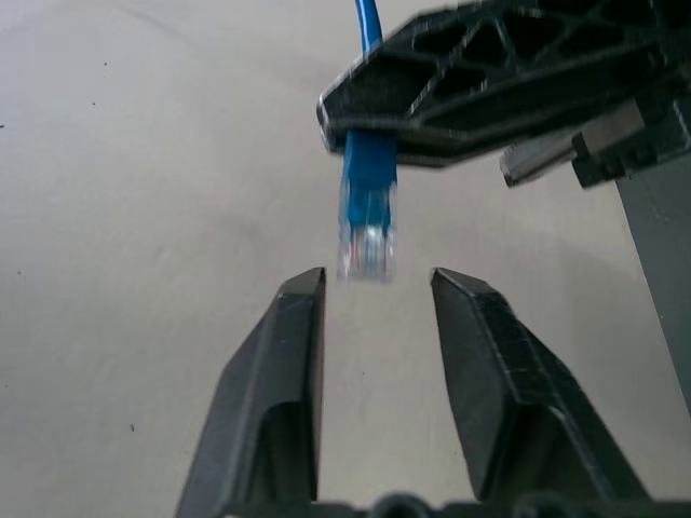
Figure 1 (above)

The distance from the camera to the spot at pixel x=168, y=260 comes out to 153 mm.
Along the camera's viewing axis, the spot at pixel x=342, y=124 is 86 mm out.
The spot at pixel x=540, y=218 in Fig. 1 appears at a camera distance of 220 mm.
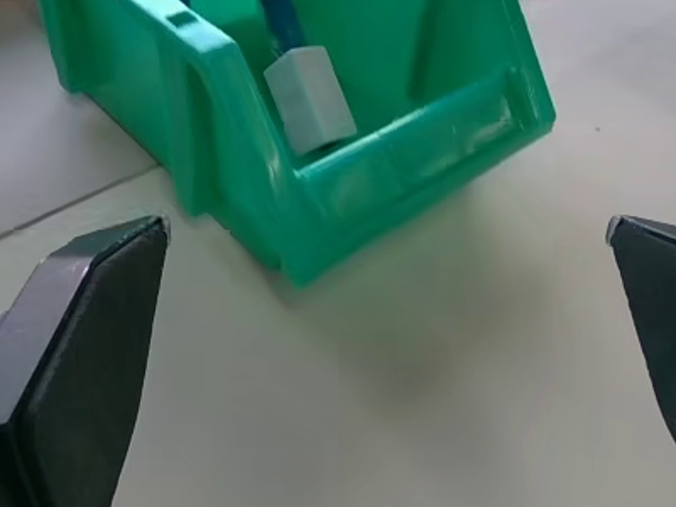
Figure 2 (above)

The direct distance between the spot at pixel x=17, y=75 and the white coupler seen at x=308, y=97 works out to 135 mm.
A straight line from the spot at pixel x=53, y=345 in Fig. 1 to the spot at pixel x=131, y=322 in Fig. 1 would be 22 mm long.
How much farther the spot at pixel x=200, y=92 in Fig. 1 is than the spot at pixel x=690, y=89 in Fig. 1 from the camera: 124 mm.
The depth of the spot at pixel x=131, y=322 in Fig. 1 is 135 mm.
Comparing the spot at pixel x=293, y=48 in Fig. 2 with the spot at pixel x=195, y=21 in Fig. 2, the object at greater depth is the spot at pixel x=293, y=48 in Fig. 2.
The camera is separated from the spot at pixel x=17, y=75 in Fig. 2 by 281 mm.
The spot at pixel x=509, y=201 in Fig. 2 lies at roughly 256 mm from the camera.
